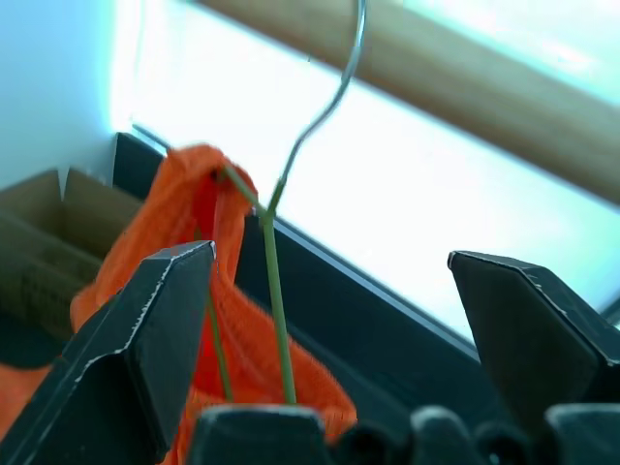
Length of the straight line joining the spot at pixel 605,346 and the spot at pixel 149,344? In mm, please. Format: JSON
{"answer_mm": 75}

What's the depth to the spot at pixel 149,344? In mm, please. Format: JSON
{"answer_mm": 64}

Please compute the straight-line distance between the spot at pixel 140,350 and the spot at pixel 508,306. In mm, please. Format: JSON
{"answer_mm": 71}

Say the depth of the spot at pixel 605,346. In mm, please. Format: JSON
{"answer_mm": 61}

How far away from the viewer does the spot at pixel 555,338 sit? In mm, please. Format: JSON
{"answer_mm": 66}

